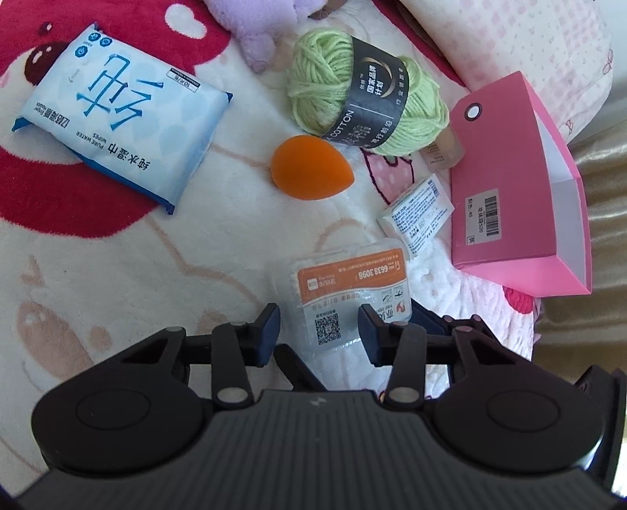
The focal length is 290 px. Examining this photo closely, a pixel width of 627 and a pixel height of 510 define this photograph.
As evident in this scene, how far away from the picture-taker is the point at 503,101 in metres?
0.23

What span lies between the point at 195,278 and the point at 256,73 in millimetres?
146

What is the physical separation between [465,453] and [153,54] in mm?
233

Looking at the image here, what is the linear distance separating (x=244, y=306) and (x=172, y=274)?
1.72 inches

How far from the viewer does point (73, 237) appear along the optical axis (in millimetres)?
111

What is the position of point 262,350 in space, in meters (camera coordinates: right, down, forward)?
(-0.020, 0.040, 0.102)

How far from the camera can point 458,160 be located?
0.852 ft

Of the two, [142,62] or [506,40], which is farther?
[506,40]

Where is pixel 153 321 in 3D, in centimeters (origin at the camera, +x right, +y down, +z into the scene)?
(-8.3, 4.0, 12.9)

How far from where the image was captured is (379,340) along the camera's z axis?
10.4 centimetres

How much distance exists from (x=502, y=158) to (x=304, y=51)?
0.20 meters

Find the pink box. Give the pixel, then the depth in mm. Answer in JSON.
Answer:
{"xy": [517, 196], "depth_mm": 207}

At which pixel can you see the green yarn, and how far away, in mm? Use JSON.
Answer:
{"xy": [365, 90], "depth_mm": 156}

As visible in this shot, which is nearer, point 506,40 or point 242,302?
point 242,302

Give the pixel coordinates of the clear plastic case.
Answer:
[349,292]

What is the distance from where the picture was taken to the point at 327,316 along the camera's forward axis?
0.487ft

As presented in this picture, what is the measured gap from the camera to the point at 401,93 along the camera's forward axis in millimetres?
165

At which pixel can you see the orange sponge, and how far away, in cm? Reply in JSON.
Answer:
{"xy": [312, 168], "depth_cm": 16.1}

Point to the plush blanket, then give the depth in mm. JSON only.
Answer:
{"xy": [118, 283], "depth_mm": 122}

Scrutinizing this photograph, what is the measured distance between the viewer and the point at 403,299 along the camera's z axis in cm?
17.6

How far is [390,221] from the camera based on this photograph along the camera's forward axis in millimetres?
205

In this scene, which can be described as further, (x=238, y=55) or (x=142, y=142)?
(x=238, y=55)
